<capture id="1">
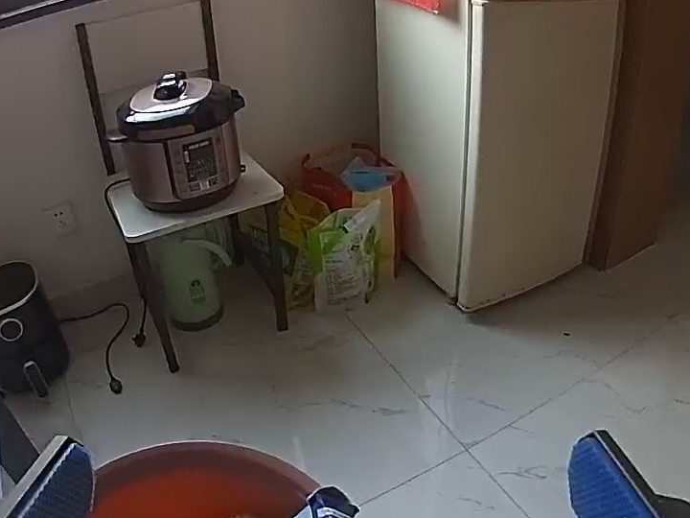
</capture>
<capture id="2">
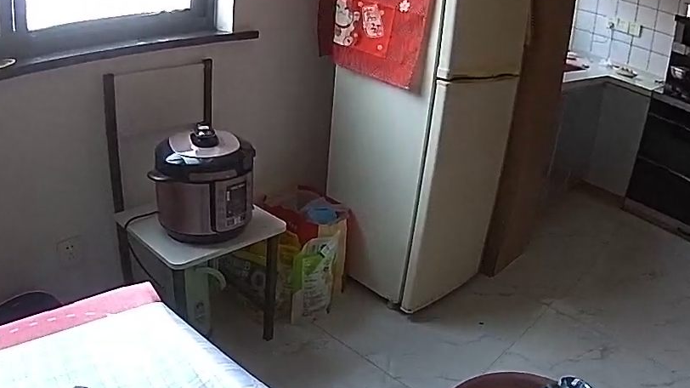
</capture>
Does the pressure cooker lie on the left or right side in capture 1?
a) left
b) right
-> a)
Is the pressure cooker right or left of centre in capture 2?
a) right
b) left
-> b)
